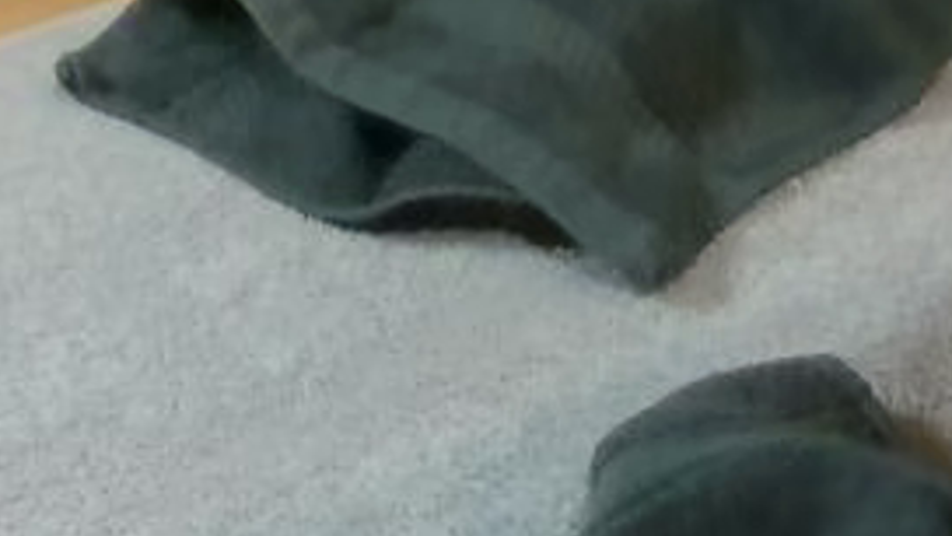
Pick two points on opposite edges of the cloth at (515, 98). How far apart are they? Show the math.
Actual size ≈ 26.9 cm
Edge pixels: (78, 98), (918, 98)
Apparent size = 918 − 78 = 840 px
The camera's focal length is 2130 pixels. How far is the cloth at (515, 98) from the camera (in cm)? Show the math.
Depth = focal length × actual size ÷ apparent size = 2130 × 26.9 ÷ 840 = 68.2 cm
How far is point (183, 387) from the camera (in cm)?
57.5
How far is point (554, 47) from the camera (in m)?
0.62
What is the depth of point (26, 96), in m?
0.69
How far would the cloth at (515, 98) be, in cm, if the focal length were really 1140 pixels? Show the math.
Depth = focal length × actual size ÷ apparent size = 1140 × 26.9 ÷ 840 = 36.5 cm
